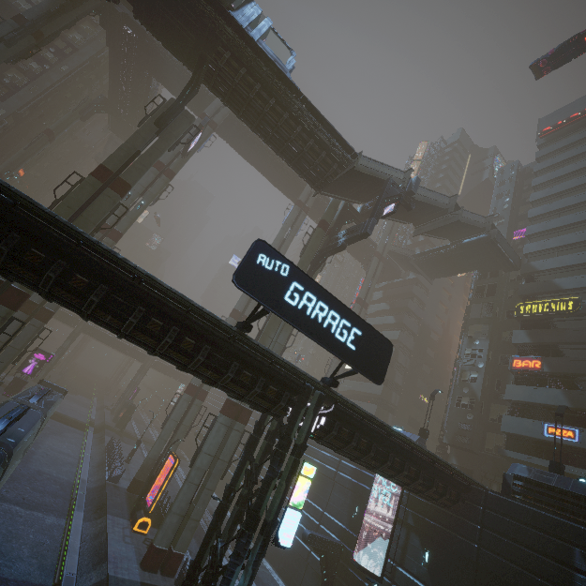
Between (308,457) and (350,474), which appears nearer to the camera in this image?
(350,474)

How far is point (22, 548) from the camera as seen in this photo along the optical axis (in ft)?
53.4

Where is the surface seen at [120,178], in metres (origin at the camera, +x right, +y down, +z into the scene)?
(-11.50, -7.65, 19.99)

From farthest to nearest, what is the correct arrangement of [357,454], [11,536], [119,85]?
1. [119,85]
2. [11,536]
3. [357,454]

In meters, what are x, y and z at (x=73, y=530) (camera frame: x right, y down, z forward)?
(-13.46, 14.56, 18.57)

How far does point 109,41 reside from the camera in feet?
121

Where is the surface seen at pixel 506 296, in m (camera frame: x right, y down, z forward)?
(26.83, 0.45, 37.57)

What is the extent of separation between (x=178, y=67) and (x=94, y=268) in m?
39.0

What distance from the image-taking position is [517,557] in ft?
49.9

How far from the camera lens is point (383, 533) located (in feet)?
68.7

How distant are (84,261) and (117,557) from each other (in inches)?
725

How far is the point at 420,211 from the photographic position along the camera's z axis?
1223 inches

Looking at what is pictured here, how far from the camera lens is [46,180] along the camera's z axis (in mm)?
62953

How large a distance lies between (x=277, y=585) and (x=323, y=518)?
570 centimetres

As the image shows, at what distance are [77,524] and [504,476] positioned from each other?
26587 millimetres

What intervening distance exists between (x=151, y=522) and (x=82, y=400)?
49566 mm

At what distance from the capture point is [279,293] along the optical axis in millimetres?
10666

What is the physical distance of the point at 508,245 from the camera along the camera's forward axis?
116 feet

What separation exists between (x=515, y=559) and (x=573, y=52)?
129 ft

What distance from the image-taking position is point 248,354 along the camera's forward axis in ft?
39.3

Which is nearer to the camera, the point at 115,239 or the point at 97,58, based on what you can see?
the point at 115,239

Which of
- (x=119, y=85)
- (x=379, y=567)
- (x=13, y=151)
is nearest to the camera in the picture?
(x=379, y=567)

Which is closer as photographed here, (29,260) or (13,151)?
(29,260)
